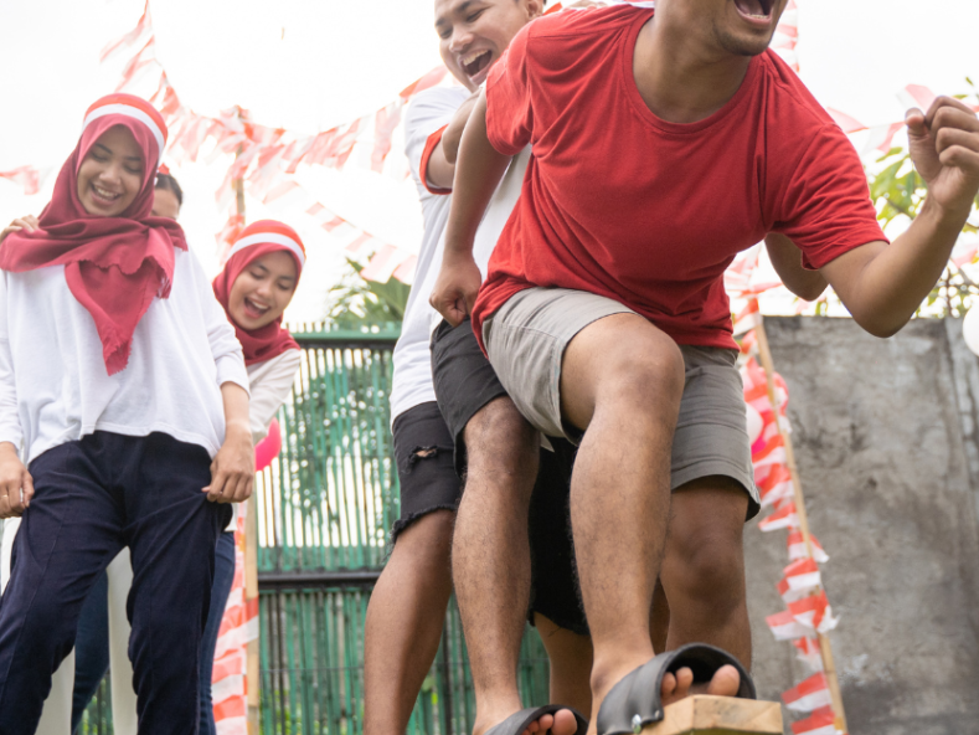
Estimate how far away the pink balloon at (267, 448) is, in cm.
450.0
